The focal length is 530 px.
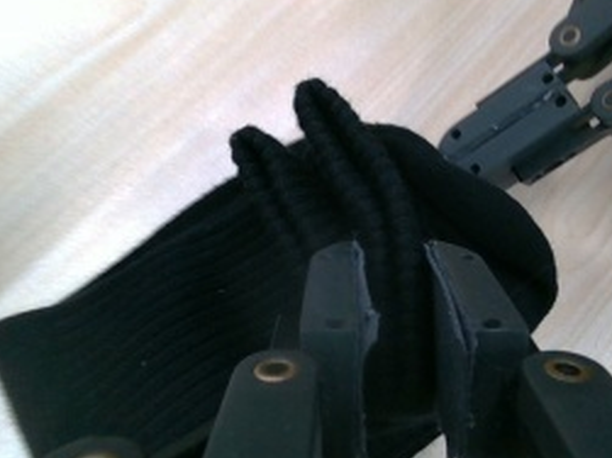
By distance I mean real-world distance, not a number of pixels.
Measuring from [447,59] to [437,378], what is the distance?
139 mm

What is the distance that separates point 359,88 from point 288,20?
0.116 ft

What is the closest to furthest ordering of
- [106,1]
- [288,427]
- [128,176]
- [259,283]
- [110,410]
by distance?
[288,427] → [110,410] → [259,283] → [128,176] → [106,1]

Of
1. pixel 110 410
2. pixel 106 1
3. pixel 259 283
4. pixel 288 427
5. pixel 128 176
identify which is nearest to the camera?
pixel 288 427

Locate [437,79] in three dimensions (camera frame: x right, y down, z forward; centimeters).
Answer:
(4.7, -5.3, 18.8)

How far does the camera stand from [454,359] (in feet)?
0.26

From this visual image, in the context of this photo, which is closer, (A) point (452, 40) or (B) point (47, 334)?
(B) point (47, 334)

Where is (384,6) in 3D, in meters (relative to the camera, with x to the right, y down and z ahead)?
(0.029, -0.082, 0.197)

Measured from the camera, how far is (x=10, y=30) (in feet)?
0.56

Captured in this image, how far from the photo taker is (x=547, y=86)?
0.13 metres

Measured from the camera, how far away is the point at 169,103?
0.558 ft

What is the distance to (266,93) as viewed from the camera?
17.6cm

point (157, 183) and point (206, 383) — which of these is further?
point (157, 183)

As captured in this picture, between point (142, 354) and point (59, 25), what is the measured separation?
115mm

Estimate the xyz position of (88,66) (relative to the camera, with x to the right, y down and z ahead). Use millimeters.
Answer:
(-67, -50, 171)

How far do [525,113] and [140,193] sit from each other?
0.11 metres

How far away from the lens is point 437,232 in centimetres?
11.4

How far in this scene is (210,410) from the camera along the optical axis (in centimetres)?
11.2

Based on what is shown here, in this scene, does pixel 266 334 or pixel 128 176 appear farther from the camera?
pixel 128 176

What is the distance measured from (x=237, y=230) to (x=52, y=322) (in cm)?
4.7

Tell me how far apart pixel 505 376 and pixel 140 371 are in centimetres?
7.9

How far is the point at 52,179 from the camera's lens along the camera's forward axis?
156 mm

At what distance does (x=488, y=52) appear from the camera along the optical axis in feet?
0.64
